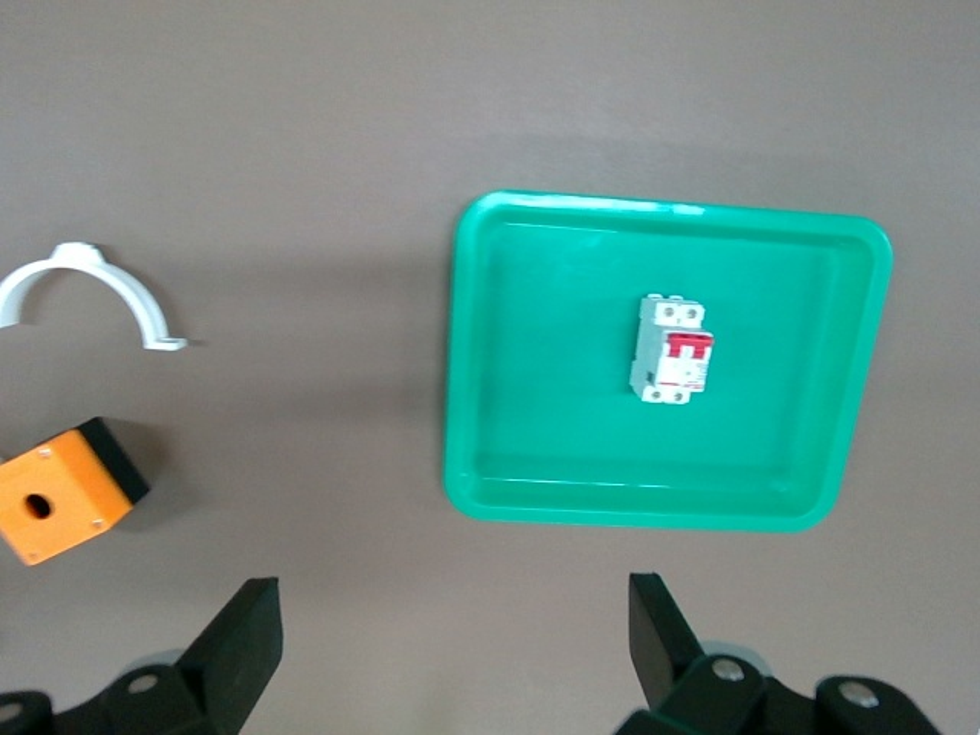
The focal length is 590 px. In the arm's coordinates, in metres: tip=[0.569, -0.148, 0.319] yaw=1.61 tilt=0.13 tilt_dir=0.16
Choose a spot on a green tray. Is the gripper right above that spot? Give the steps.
Green tray: at (492, 490)
Where the gripper would land: (468, 351)
Error right in the picture ~ 0.016 m
Error up in the picture ~ -0.124 m
Picture right, in the arm's axes = (cos(yaw), sin(yaw)) = (cos(1.61), sin(1.61)) = (-0.039, 0.999)
Picture up, in the arm's axes = (-sin(yaw), cos(yaw)) = (-0.999, -0.039)
Move = error right * picture right + error up * picture up = 0.016 * (-0.039, 0.999) + (-0.124) * (-0.999, -0.039) = (0.123, 0.021) m
Target = tip + move = (0.569, -0.148) + (0.123, 0.021) = (0.692, -0.127) m
Length of the move = sqrt(0.123**2 + 0.021**2) = 0.125 m
Lined up (within 0.02 m)? 0.125 >= 0.02, so no
